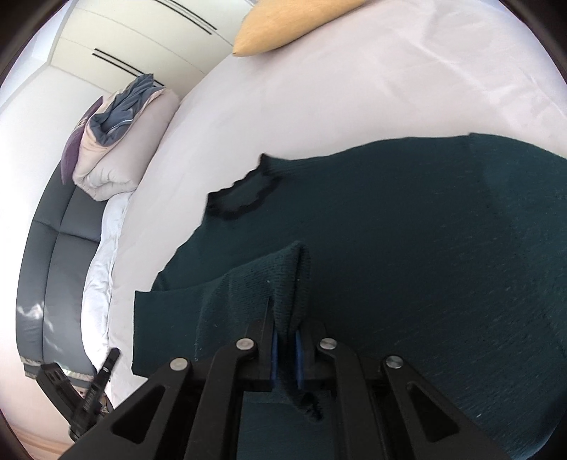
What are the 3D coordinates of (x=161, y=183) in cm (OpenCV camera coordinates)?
(-33.9, -16.8, 51.6)

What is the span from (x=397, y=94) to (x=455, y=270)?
15.4 cm

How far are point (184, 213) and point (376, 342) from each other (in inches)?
13.25

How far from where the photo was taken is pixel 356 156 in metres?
0.14

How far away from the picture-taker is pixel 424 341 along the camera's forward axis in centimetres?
8.4

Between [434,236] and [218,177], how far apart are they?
10.90 inches

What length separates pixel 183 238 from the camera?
1.015ft

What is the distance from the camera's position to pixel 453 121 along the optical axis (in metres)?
0.10

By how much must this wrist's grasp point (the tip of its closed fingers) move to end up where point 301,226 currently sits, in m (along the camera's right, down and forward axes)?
(0.011, -0.049, 0.028)

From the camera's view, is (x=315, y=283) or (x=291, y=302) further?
(x=315, y=283)

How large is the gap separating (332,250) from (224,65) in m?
0.98

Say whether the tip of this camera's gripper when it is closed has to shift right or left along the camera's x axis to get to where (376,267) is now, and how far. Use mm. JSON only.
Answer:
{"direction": "right", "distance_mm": 49}

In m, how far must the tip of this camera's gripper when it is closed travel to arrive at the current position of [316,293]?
0.02

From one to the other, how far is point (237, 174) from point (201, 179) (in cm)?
10.6

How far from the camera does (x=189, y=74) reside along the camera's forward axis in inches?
55.07

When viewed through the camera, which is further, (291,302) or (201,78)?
(201,78)

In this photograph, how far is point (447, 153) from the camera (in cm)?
9.9

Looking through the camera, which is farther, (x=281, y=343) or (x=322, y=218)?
(x=322, y=218)

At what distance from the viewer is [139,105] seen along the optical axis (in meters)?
0.76

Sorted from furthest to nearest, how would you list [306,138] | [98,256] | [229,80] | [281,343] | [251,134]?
[98,256], [229,80], [251,134], [306,138], [281,343]

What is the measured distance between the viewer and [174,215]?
364 millimetres

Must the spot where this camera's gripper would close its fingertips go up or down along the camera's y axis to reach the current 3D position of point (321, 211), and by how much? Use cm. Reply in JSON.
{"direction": "up", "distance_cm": 6.0}

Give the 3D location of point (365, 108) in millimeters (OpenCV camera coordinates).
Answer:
(71, -121, 157)

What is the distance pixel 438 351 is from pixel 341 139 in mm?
168

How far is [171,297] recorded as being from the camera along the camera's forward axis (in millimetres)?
234

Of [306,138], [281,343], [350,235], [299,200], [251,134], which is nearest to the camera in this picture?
[281,343]

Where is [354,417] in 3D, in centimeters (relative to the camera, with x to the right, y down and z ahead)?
(1.9, 4.6, 4.3)
